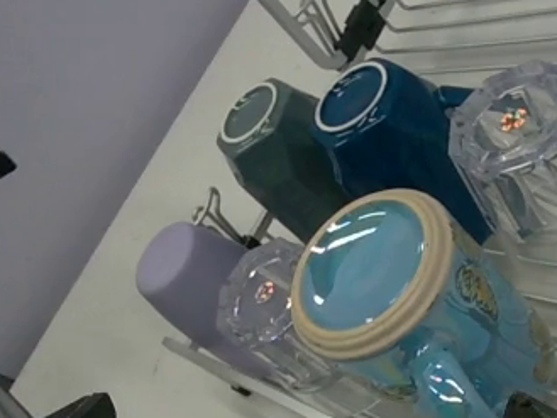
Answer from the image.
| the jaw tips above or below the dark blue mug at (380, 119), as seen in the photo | below |
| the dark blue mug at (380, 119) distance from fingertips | 21.6 centimeters |
